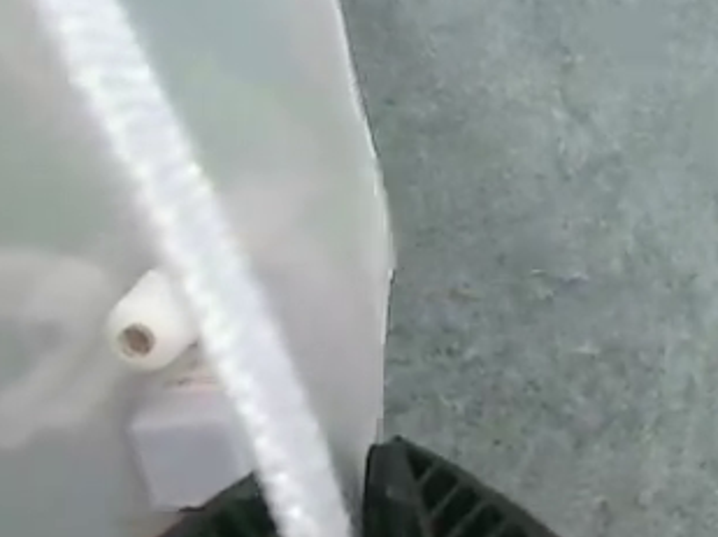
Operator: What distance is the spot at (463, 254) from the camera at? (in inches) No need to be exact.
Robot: 12in, roughly.
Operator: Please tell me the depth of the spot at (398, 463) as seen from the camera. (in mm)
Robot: The depth is 133mm.
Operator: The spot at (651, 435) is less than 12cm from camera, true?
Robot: no
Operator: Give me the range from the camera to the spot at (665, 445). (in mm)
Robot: 309mm, roughly.
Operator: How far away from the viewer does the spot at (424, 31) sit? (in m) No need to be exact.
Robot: The depth is 0.31m.
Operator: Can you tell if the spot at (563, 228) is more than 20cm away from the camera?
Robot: yes
